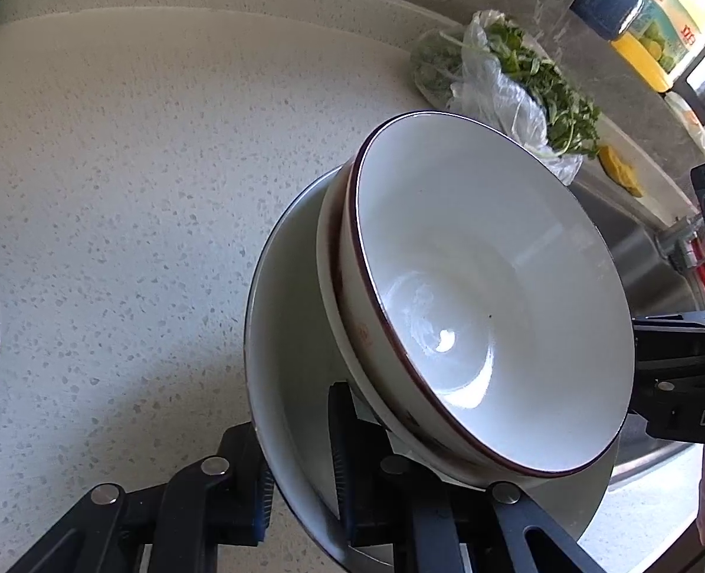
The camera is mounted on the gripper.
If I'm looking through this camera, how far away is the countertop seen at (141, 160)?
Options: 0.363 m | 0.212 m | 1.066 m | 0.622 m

0.212 m

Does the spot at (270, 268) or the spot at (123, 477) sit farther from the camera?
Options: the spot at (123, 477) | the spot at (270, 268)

the spot at (123, 477)

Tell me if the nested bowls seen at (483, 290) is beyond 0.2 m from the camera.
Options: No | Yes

No

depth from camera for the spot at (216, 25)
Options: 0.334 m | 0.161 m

0.334 m

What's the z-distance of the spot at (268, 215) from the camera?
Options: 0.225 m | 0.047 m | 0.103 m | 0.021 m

0.225 m

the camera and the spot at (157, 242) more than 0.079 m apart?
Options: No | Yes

Yes

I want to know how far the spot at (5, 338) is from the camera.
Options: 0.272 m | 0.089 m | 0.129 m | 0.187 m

0.129 m

